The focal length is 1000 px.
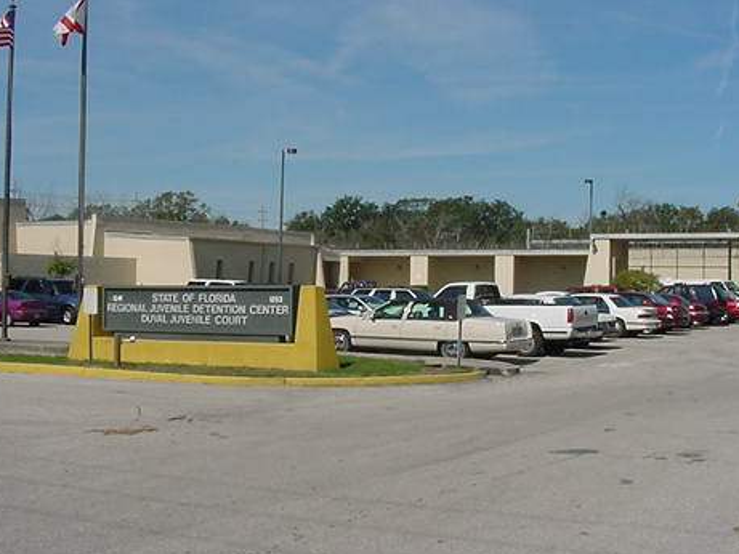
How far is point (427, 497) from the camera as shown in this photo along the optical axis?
29.0 feet

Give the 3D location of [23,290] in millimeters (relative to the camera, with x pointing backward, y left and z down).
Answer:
(-41250, 14293, 564)

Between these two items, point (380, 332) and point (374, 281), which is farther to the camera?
point (374, 281)

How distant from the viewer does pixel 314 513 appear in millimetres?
8217

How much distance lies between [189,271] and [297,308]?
116 ft

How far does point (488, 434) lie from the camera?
12.4m

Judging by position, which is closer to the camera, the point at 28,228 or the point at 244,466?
the point at 244,466

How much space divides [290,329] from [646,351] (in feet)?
41.0

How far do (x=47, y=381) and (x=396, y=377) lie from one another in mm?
6385

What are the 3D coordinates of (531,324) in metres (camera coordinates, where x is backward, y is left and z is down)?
(-25.96, -4.19, 1.22)

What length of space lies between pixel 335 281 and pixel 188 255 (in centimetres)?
2005

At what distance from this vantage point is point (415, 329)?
23929mm

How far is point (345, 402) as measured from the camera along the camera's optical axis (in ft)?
52.1

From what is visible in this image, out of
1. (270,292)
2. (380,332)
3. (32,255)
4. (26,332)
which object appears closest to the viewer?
(270,292)

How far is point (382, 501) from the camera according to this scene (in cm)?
865

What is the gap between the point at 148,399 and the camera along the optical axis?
15706mm

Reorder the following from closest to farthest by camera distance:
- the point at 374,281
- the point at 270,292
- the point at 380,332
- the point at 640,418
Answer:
the point at 640,418 < the point at 270,292 < the point at 380,332 < the point at 374,281

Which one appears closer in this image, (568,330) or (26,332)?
(568,330)

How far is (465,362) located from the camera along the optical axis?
22.4 metres

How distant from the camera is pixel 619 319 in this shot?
33320 millimetres

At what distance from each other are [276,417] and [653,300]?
25.3m

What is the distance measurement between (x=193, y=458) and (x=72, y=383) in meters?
7.95

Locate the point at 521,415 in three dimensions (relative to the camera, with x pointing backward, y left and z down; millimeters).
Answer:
(-14334, -2176, 1982)
